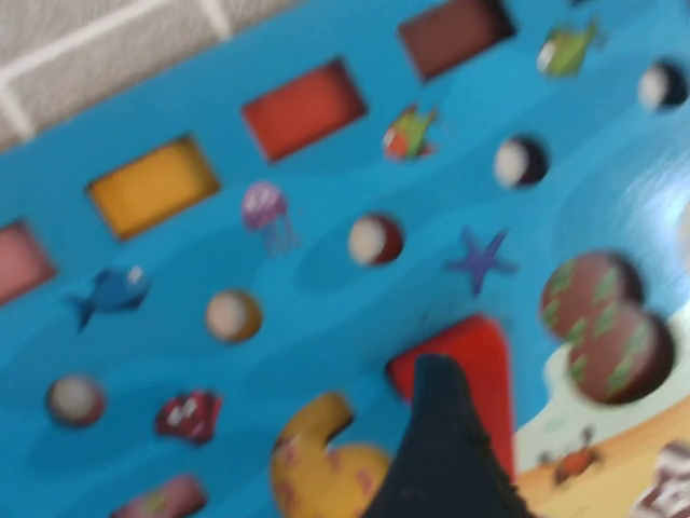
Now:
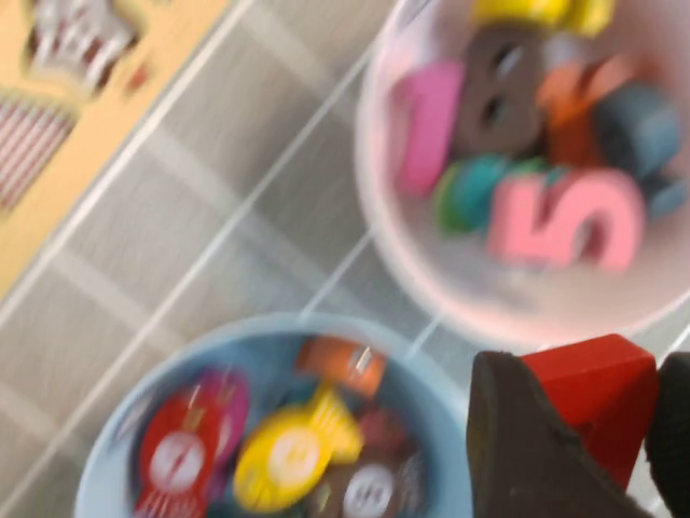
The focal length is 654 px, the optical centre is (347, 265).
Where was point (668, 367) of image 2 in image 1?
on the gripper
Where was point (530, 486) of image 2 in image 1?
on the gripper
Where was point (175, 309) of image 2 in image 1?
out of view
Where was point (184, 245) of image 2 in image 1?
out of view
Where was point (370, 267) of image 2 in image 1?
out of view
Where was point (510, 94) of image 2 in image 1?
out of view
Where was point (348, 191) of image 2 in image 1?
out of view
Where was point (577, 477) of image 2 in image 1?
on the gripper
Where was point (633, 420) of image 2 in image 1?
moved
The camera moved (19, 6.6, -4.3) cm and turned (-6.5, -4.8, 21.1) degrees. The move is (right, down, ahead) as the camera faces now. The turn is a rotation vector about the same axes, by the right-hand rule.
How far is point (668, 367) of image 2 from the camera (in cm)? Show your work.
Match in image 1: it moves with the camera, so can't triangulate
Estimated depth ≈ 11.3 cm
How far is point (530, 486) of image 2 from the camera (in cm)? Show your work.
Match in image 1: it moves with the camera, so can't triangulate
Estimated depth ≈ 7.0 cm
